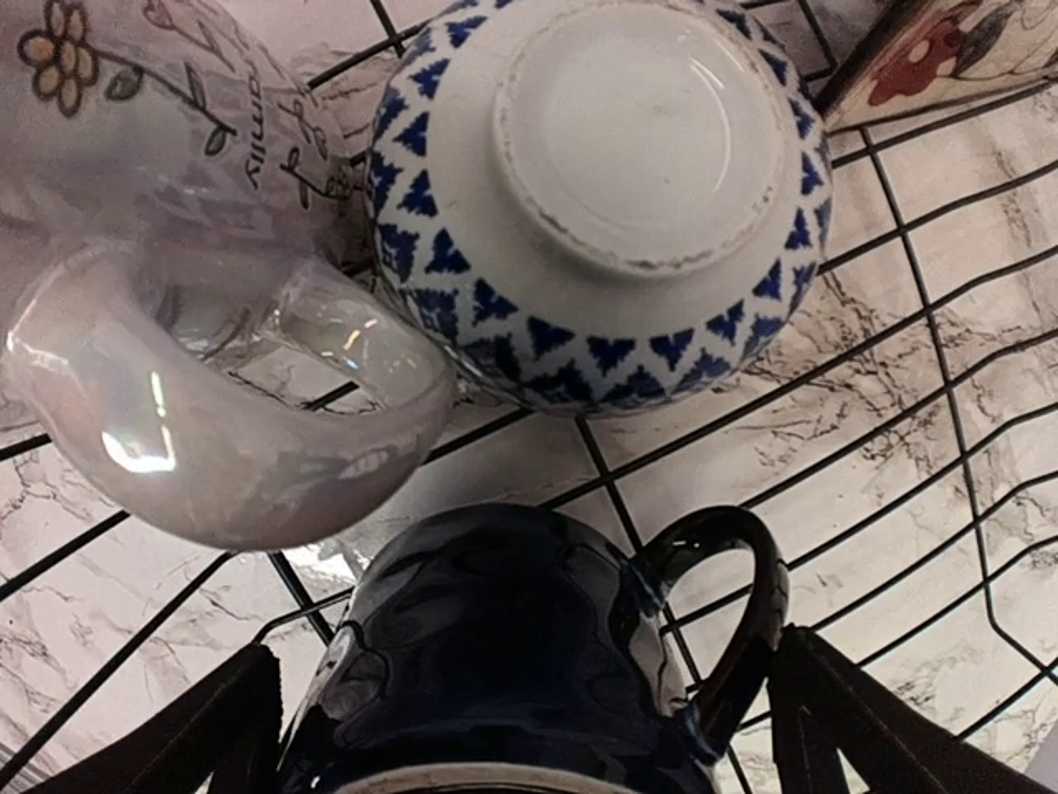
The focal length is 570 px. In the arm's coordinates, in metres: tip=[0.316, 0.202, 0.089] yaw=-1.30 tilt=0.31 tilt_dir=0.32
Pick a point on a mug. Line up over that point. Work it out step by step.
Mug: at (498, 660)
Spot straight below the gripper: (521, 521)
Offset right in the picture ≈ -0.003 m
Offset up in the picture ≈ 0.014 m, ignoring height (the point only appears below the landing spot because of the viewpoint)
Picture right, in the arm's axes = (cos(yaw), sin(yaw)) = (cos(-1.30), sin(-1.30)) = (0.267, -0.964)
Picture up, in the arm's axes = (-sin(yaw), cos(yaw)) = (0.964, 0.267)
Move = offset right × picture right + offset up × picture up = -0.003 × (0.267, -0.964) + 0.014 × (0.964, 0.267) = (0.013, 0.007) m
Goal = tip + move = (0.316, 0.202) + (0.013, 0.007) = (0.329, 0.209) m
Length of the move = √(0.013² + 0.007²) = 0.015 m
Lined up already (within 0.02 m)? 0.015 < 0.02, so yes
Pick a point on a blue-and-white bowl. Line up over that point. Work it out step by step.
Blue-and-white bowl: at (600, 172)
Spot straight below the gripper: (521, 521)
Offset right in the picture ≈ 0.013 m
Offset up in the picture ≈ 0.087 m
Picture right, in the arm's axes = (cos(yaw), sin(yaw)) = (cos(-1.30), sin(-1.30)) = (0.267, -0.964)
Picture up, in the arm's axes = (-sin(yaw), cos(yaw)) = (0.964, 0.267)
Move = offset right × picture right + offset up × picture up = 0.013 × (0.267, -0.964) + 0.087 × (0.964, 0.267) = (0.087, 0.011) m
Goal = tip + move = (0.316, 0.202) + (0.087, 0.011) = (0.403, 0.213) m
Length of the move = √(0.087² + 0.011²) = 0.088 m
Lined up already (within 0.02 m)? 0.088 ≥ 0.02, so no
